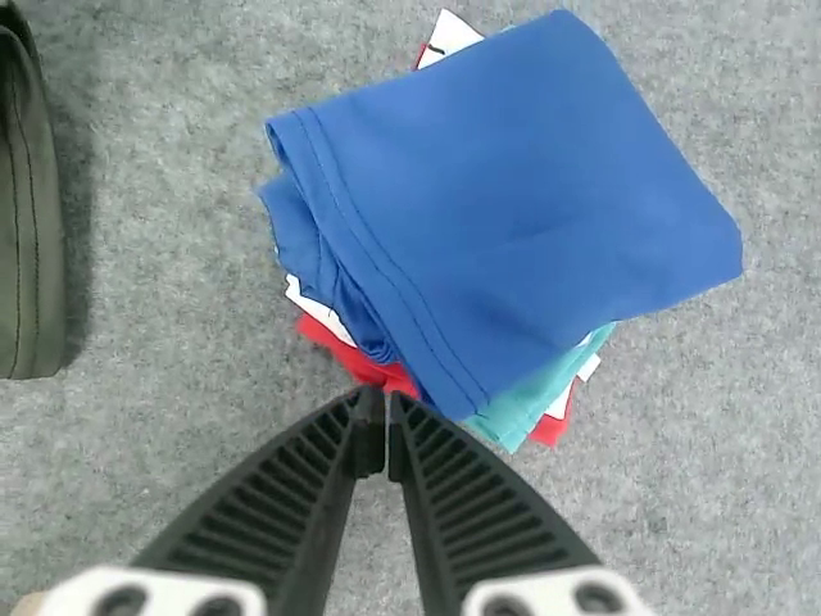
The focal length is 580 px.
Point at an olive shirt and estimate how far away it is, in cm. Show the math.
Pixel: (26, 205)
Edges: (33, 40), (33, 377)
Size in the image = 377 - 40 = 337 px
Actual size ≈ 15.0 cm
Depth = focal length · actual size / size in the image = 580 · 15.0 / 337 = 25.8 cm
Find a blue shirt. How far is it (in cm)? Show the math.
Pixel: (513, 205)
Edges: (313, 297), (654, 119)
Size in the image = √((654 - 313)² + (297 - 119)²) = 385 px
Actual size ≈ 16.8 cm
Depth = focal length · actual size / size in the image = 580 · 16.8 / 385 = 25.3 cm
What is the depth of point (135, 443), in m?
0.268
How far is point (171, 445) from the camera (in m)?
0.273
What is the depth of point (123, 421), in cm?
26.7
